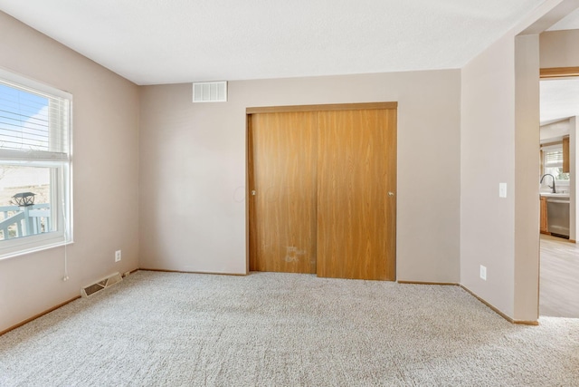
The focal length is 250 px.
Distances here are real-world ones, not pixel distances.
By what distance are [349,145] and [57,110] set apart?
2.93m

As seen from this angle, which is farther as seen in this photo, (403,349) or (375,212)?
(375,212)

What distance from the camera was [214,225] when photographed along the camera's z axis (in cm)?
321

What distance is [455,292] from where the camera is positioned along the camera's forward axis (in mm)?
2645

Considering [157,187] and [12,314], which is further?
[157,187]

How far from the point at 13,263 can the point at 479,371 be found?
339 cm

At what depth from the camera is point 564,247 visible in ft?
14.3

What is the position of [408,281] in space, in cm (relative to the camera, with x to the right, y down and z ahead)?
(136, 100, 290)

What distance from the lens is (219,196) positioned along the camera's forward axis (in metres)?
3.20

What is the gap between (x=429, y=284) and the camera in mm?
2857

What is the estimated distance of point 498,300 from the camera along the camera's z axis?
2.22m

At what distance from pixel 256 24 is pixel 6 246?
2.63 meters

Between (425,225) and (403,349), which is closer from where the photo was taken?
(403,349)

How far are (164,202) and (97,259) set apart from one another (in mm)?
930

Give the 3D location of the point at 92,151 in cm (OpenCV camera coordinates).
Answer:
(-207, -44, 266)

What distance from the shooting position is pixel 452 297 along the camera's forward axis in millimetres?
2523

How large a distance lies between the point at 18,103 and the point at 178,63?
1.37m

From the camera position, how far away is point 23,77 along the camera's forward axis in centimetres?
203

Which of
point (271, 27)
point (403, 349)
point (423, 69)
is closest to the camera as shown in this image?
point (403, 349)

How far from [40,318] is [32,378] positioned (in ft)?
2.91

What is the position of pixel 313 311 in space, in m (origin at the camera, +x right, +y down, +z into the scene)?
(0.21, 1.05, 2.26)

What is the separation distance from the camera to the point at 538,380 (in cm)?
149

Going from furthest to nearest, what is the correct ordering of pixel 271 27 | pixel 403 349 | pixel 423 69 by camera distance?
pixel 423 69
pixel 271 27
pixel 403 349
